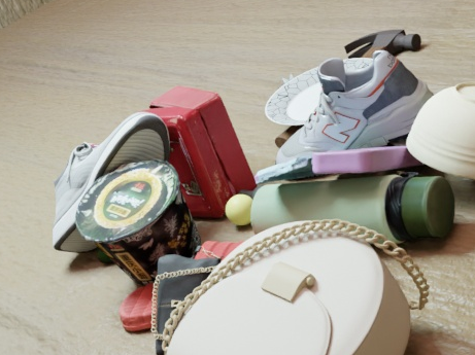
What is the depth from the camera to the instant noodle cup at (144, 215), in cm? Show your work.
Edges: (90, 186), (153, 281)
True size parallel to the image plane: about 14.1 cm
Size in the image = sqrt((153 - 90)^2 + (281 - 186)^2) = 114 px
Focal length: about 950 px
Depth = focal length * true size / size in the image = 950 * 14.1 / 114 = 117.5 cm
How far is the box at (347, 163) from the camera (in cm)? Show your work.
Edges: (254, 177), (418, 161)
True size parallel to the image plane: about 19.4 cm
Size in the image = sqrt((418 - 254)^2 + (177 - 161)^2) = 165 px
Depth = focal length * true size / size in the image = 950 * 19.4 / 165 = 111.7 cm
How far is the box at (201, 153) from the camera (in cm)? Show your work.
Edges: (171, 89), (223, 216)
True size parallel to the image plane: about 18.7 cm
Size in the image = sqrt((223 - 171)^2 + (216 - 89)^2) = 137 px
Depth = focal length * true size / size in the image = 950 * 18.7 / 137 = 129.7 cm
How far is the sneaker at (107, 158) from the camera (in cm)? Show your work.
Edges: (159, 117), (53, 246)
True size parallel to the image plane: about 22.6 cm
Size in the image = sqrt((159 - 53)^2 + (246 - 117)^2) = 167 px
Depth = focal length * true size / size in the image = 950 * 22.6 / 167 = 128.6 cm
